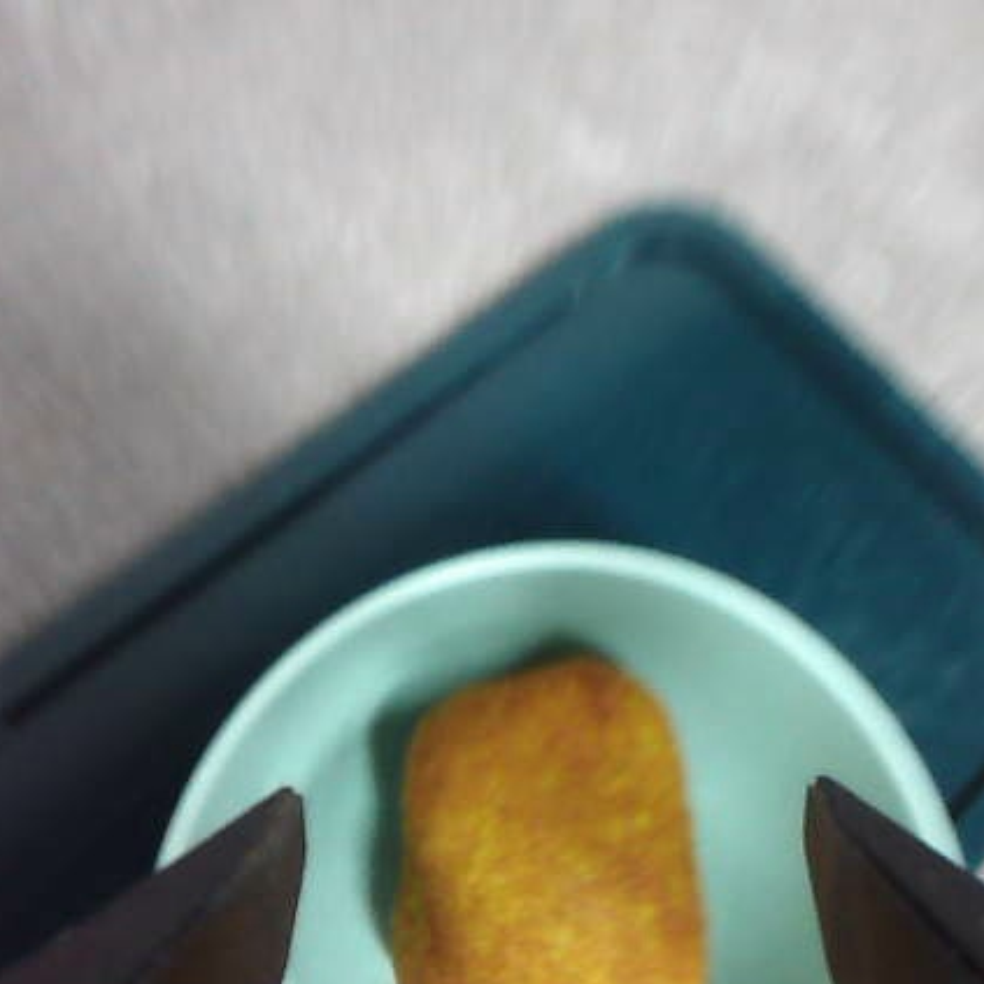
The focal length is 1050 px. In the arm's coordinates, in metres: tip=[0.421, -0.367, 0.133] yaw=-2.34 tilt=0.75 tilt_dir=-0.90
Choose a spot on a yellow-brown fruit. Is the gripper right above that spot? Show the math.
Yellow-brown fruit: at (547, 875)
Where the gripper would land: (532, 861)
Error right in the image ≈ 0.003 m
Error up in the image ≈ -0.003 m
Image right, in the arm's axes = (cos(yaw), sin(yaw)) = (cos(-2.34), sin(-2.34)) = (-0.696, -0.718)
Image up, in the arm's axes = (-sin(yaw), cos(yaw)) = (0.718, -0.696)
Move = error right × image right + error up × image up = 0.003 × (-0.696, -0.718) + (-0.003) × (0.718, -0.696) = (-0.004, 0.000) m
New position = tip + move = (0.421, -0.367) + (-0.004, 0.000) = (0.417, -0.367) m
Length of the move = √((-0.004)² + 0.000²) = 0.004 m
Lined up (within 0.02 m)? 0.004 < 0.02, so yes
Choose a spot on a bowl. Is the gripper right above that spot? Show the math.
Bowl: at (775, 675)
Where the gripper would land: (532, 861)
Error right in the image ≈ 0.043 m
Error up in the image ≈ 0.032 m
Image right, in the arm's axes = (cos(yaw), sin(yaw)) = (cos(-2.34), sin(-2.34)) = (-0.696, -0.718)
Image up, in the arm's axes = (-sin(yaw), cos(yaw)) = (0.718, -0.696)
Move = error right × image right + error up × image up = 0.043 × (-0.696, -0.718) + 0.032 × (0.718, -0.696) = (-0.007, -0.053) m
New position = tip + move = (0.421, -0.367) + (-0.007, -0.053) = (0.414, -0.420) m
Length of the move = √((-0.007)² + (-0.053)²) = 0.053 m
Lined up (within 0.02 m)? 0.053 ≥ 0.02, so no
